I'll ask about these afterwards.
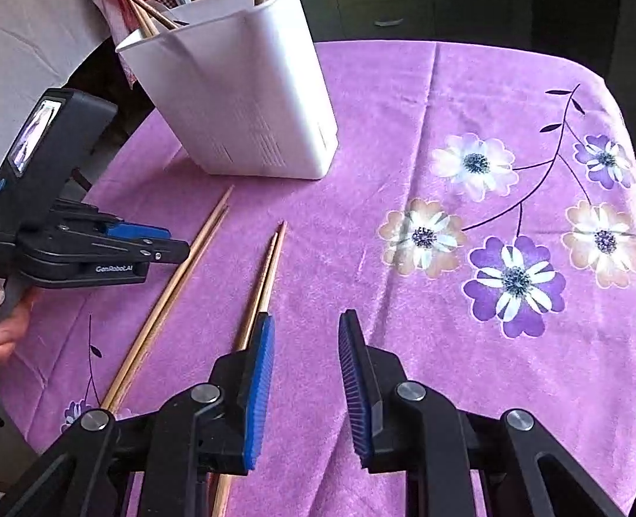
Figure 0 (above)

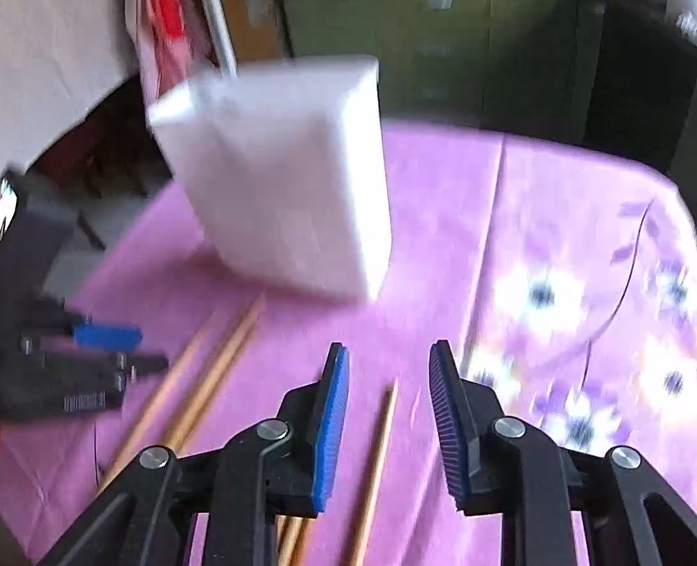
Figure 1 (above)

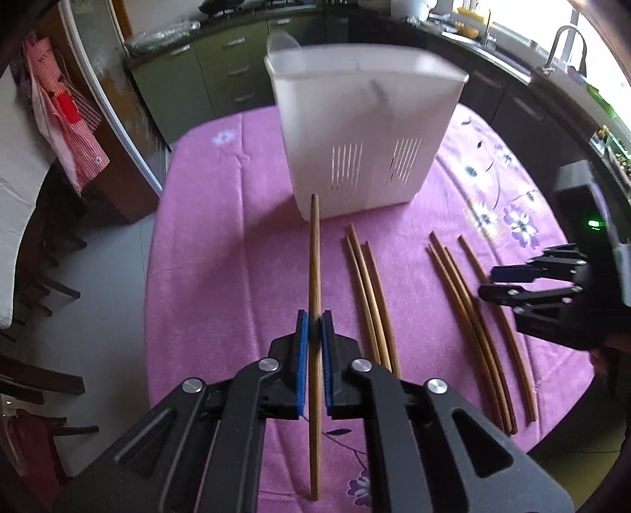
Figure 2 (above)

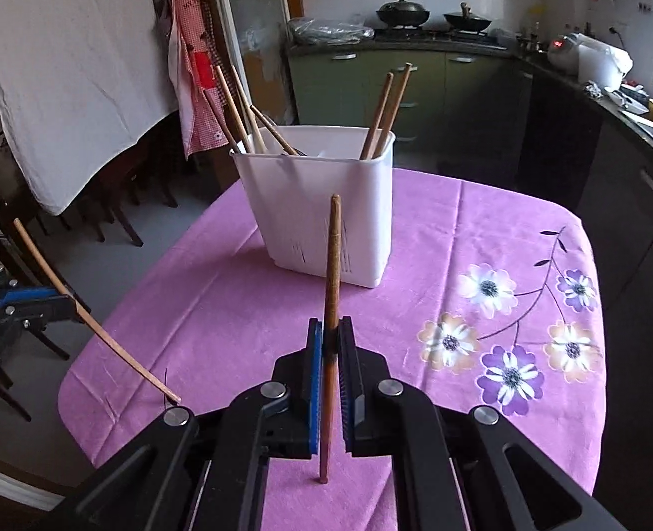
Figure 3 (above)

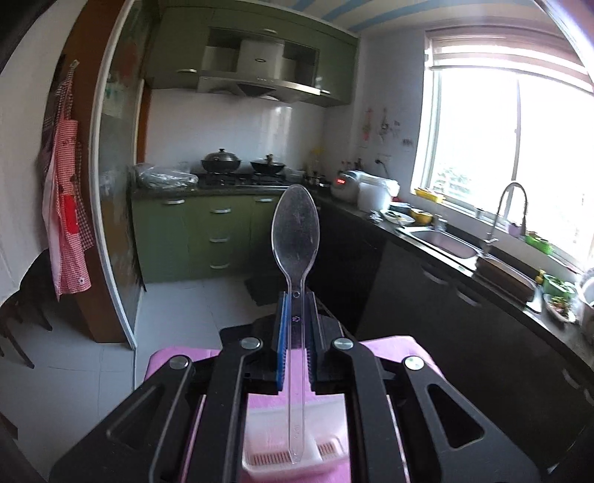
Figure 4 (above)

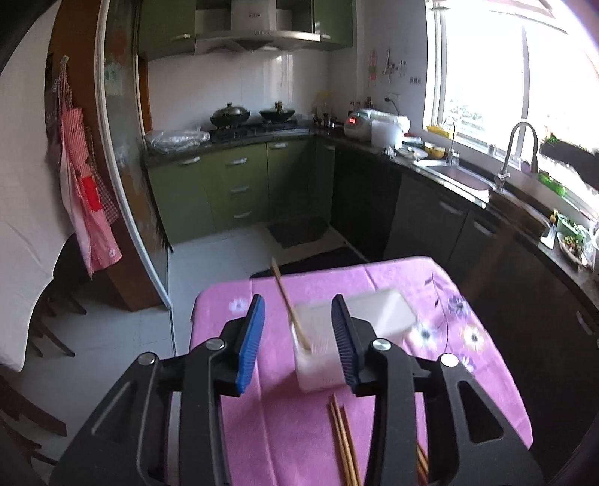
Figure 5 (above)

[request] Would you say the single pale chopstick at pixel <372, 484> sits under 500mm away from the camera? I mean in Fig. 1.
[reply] Yes.
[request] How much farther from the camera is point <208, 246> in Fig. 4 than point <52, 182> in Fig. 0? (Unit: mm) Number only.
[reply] 1495
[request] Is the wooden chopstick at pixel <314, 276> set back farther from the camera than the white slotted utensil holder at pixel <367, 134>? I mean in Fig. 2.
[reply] No.
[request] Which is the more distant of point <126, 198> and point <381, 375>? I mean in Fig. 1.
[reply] point <126, 198>
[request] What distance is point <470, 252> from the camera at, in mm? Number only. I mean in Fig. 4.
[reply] 963
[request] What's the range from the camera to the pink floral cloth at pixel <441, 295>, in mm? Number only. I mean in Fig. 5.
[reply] 457
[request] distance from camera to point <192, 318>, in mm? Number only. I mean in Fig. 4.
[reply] 1410
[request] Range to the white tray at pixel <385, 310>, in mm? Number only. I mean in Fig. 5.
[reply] 255
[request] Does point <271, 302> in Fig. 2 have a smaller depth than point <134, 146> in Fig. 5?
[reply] Yes.
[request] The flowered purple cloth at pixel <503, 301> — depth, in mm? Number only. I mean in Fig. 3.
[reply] 302
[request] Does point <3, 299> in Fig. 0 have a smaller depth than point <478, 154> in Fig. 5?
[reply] Yes.
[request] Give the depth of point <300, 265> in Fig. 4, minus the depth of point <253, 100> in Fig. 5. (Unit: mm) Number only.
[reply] -1668
